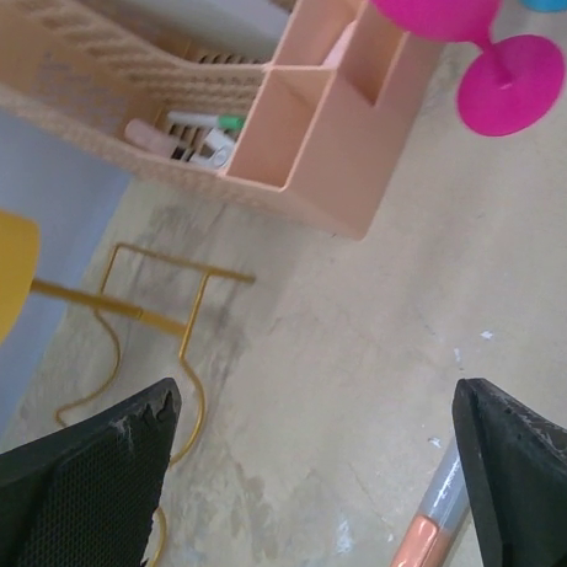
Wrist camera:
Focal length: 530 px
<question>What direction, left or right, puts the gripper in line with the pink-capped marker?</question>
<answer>Right.</answer>
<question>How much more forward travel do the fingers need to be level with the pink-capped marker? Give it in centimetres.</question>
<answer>Approximately 2.1 cm.</answer>
